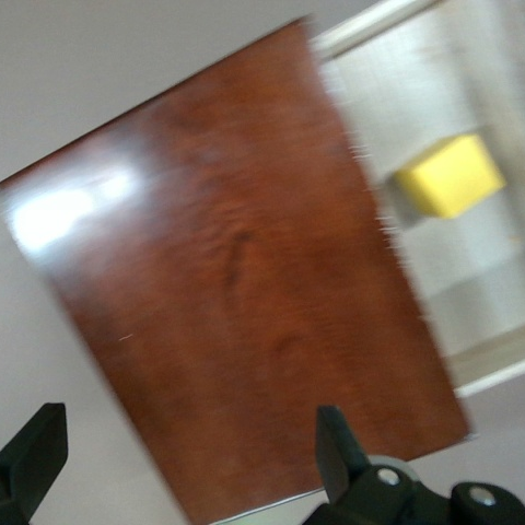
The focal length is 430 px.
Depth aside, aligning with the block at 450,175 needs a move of 19.2 centimeters right and 11.9 centimeters up.
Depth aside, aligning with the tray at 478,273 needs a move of 25.3 centimeters right and 3.6 centimeters up.
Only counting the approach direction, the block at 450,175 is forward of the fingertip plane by 17.7 centimeters.
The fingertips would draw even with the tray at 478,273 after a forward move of 23.3 centimeters.
